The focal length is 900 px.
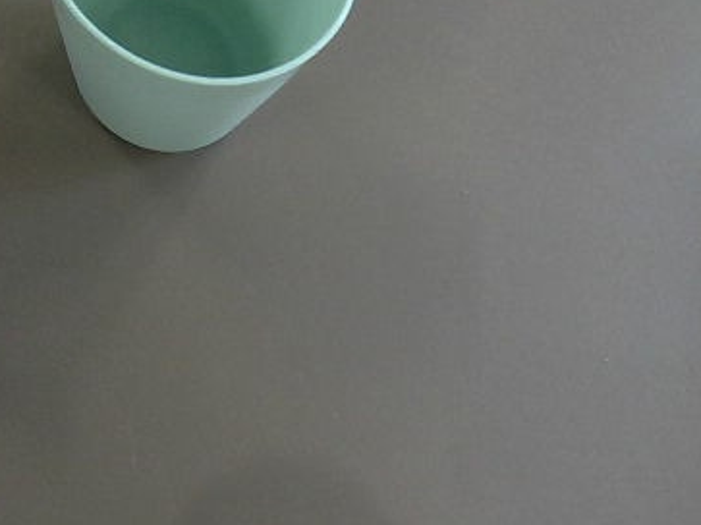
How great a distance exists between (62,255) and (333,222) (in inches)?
3.46

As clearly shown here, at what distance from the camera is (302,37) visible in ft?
0.827

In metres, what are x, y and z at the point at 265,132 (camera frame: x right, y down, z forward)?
(-0.028, -0.043, 0.300)

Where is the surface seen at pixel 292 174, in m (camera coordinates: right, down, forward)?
(-0.019, -0.029, 0.300)

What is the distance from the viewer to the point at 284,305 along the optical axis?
291 millimetres

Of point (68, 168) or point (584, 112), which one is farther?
point (584, 112)

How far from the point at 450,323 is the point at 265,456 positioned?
0.259 feet

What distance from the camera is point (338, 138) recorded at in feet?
1.011

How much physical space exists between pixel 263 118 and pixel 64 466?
0.421ft

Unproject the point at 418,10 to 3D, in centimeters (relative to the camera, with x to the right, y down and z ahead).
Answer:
(2.4, -8.9, 32.7)

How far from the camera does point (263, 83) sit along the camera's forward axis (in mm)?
218

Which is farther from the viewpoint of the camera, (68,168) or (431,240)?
(431,240)

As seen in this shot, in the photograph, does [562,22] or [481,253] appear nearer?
[481,253]

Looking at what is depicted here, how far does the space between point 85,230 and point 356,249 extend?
8.8cm

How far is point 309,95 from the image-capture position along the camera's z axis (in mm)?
308

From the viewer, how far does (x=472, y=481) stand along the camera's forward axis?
0.300 metres

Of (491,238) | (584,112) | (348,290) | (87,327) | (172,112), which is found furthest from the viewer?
(584,112)

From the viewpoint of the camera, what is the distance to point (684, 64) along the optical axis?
0.361 m

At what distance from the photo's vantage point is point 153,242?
0.281m

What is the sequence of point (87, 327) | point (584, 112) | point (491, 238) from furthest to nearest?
point (584, 112)
point (491, 238)
point (87, 327)

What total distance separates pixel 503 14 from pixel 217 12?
108 mm

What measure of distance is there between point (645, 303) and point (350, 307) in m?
0.115

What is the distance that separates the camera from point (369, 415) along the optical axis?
293mm
